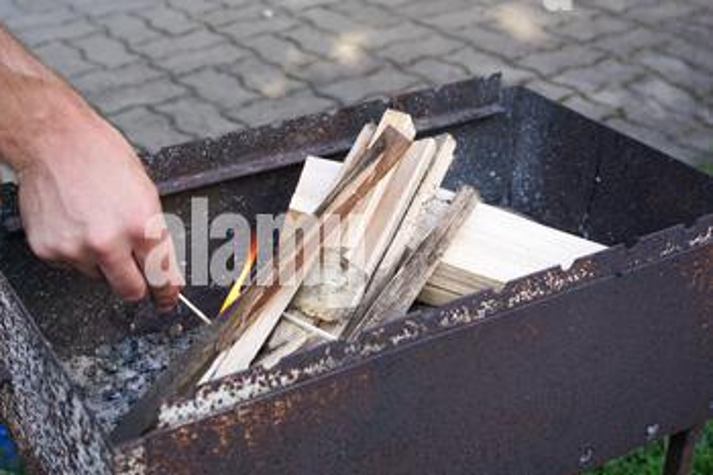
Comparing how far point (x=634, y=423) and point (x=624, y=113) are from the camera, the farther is point (x=624, y=113).
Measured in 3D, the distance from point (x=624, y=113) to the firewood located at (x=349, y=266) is 5 feet.
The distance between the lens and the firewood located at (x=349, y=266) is 5 feet.
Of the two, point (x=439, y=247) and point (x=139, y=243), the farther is point (x=439, y=247).
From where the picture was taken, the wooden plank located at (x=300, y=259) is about 5 feet away.
